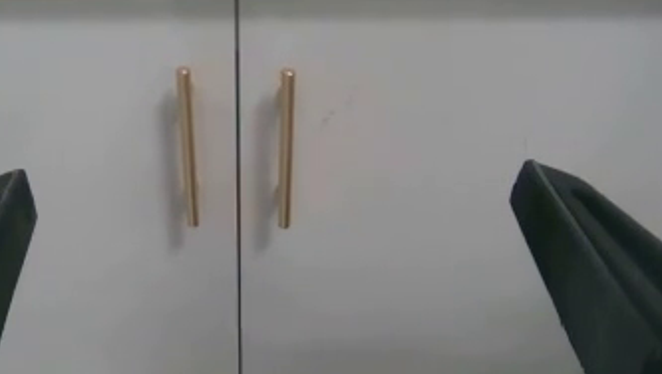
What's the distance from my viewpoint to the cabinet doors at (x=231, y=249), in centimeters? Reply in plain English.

The distance between the lens and the cabinet doors at (x=231, y=249) is 62.2 cm.

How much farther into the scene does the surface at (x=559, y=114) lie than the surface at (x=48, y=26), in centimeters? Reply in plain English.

From the viewpoint, the surface at (x=559, y=114) is farther than the surface at (x=48, y=26) by approximately 9.7 cm.

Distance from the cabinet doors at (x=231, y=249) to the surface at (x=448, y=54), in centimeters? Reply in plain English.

Straight-line distance, the surface at (x=448, y=54) to the cabinet doors at (x=231, y=249): 26.4 cm.

